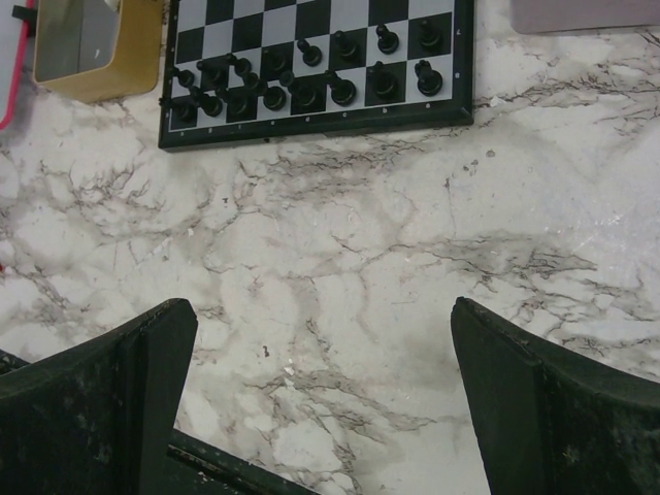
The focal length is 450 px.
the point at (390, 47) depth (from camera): 12.9 in
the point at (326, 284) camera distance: 14.0 in
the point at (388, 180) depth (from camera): 13.4 in
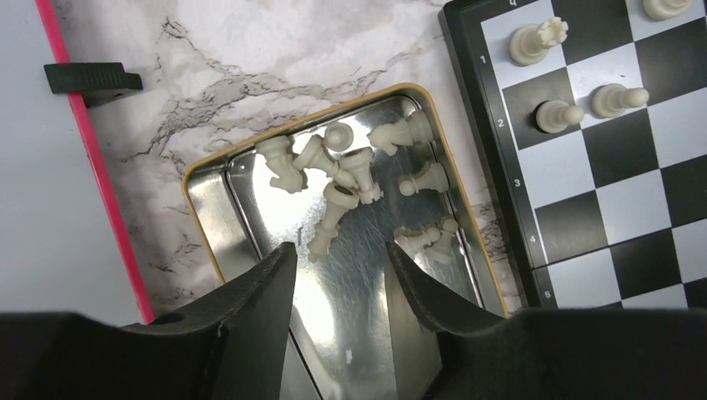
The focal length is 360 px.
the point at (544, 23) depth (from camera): 5.7 in
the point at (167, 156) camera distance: 8.2 in
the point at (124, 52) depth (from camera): 7.8 in
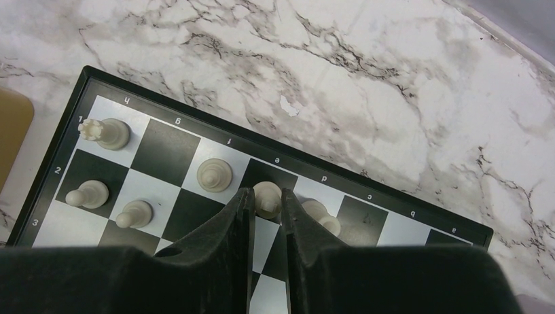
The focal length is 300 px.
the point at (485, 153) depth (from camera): 8.5 in
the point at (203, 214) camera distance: 6.9 in
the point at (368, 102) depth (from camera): 8.1 in
